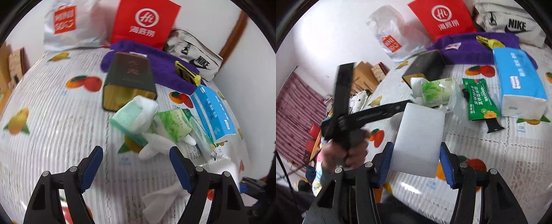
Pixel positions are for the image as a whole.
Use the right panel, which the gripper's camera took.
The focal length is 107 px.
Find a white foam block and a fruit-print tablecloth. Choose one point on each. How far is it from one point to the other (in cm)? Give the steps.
White foam block: pixel (419, 138), depth ≈ 11.2 cm
Fruit-print tablecloth: pixel (500, 155), depth ≈ 11.3 cm
Offset in the image plane ≈ 12.5 cm
Depth offset = 11.3 − 11.2 = 0.1 cm
Straight-line distance = √(offset in the image plane² + depth offset²) = √(12.5² + 0.1²) = 12.5 cm
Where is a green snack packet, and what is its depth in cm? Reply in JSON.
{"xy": [479, 100], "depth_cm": 16.7}
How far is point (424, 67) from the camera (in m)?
0.24
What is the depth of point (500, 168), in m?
0.10
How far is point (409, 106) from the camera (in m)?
0.13
